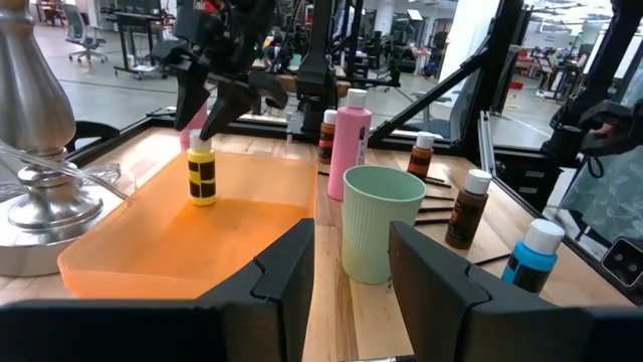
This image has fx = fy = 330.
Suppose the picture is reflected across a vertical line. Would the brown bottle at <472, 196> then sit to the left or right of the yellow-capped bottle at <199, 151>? left
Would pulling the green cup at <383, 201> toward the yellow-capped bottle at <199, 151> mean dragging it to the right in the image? no
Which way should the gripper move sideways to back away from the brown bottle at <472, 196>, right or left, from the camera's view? left
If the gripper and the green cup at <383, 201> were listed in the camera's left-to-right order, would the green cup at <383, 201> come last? yes
